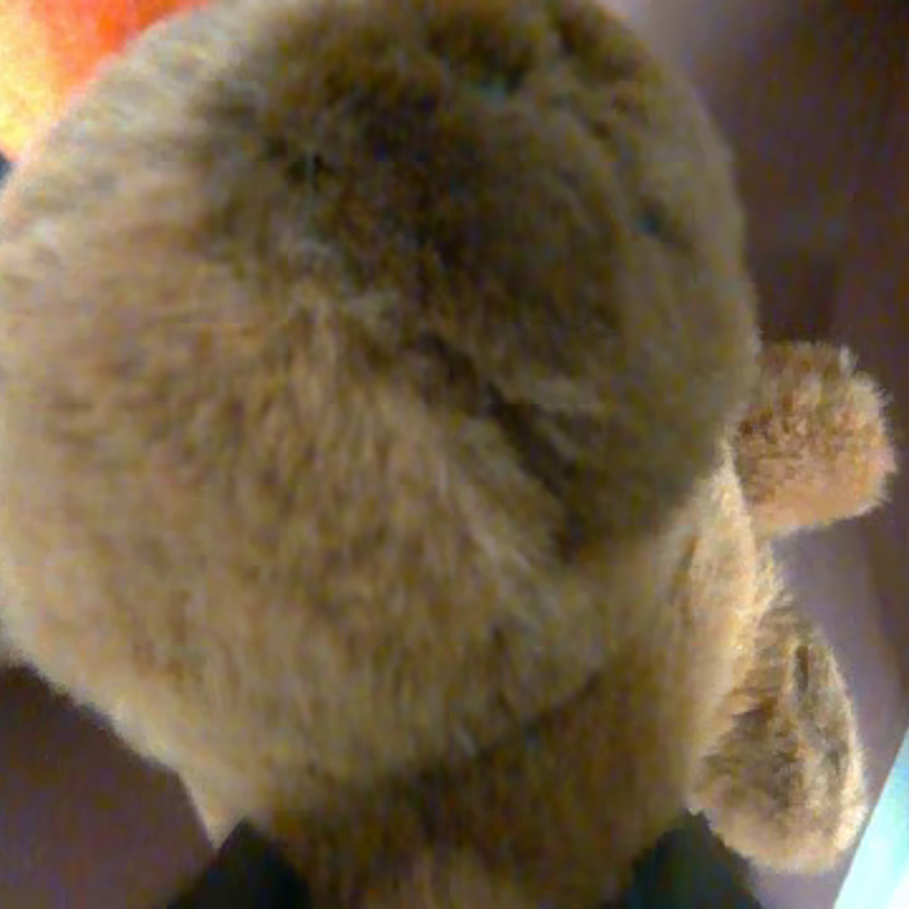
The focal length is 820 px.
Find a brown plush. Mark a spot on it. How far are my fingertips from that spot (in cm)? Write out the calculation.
Where the fingertips would meet: pixel (440, 752), depth ≈ 9.5 cm
Brown plush: pixel (352, 470), depth ≈ 6.5 cm
Ahead = object depth − fingertip depth = 6.5 − 9.5 = -3.0 cm
Right of the fingertips ≈ -0.7 cm
Down from the fingertips ≈ -3.3 cm
Straight-line distance = √(ahead² + right² + down²) = √((-3.0)² + (-0.7)² + (-3.3)²) = 4.5 cm
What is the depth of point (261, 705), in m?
0.067
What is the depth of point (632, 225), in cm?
6.8
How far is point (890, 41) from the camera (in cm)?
15.3
